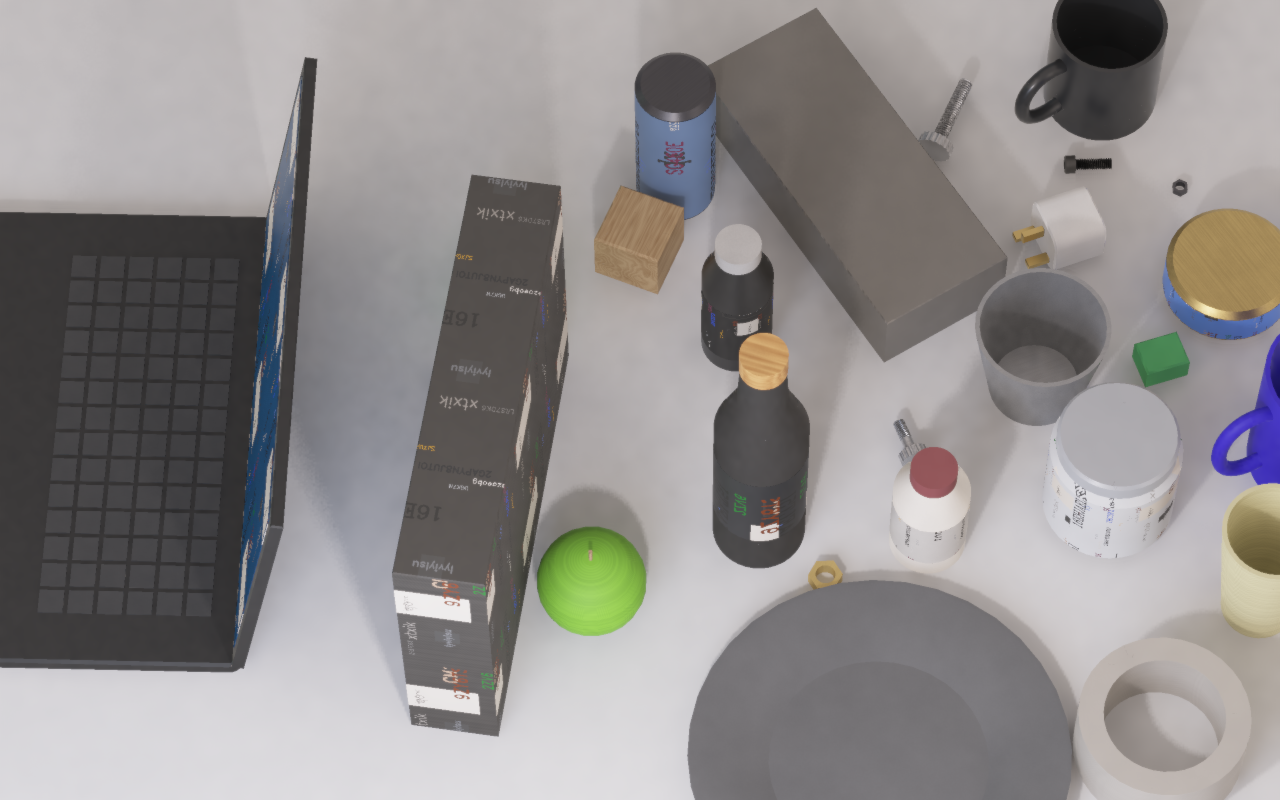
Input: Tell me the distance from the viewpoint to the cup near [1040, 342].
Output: 3.02 meters.
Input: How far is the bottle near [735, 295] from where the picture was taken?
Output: 2.93 meters.
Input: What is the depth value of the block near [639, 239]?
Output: 3.01 meters.
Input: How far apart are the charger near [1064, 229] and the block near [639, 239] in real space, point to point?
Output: 0.28 meters.
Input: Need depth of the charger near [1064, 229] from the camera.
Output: 3.02 meters.
